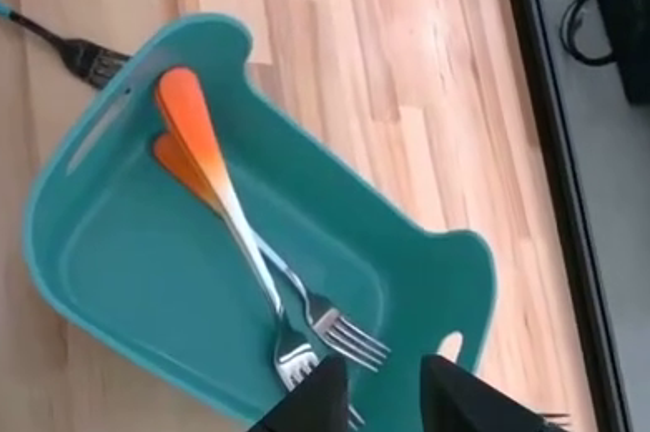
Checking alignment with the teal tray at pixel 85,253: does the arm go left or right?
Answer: left
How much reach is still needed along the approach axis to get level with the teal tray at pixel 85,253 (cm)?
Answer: 14.2cm
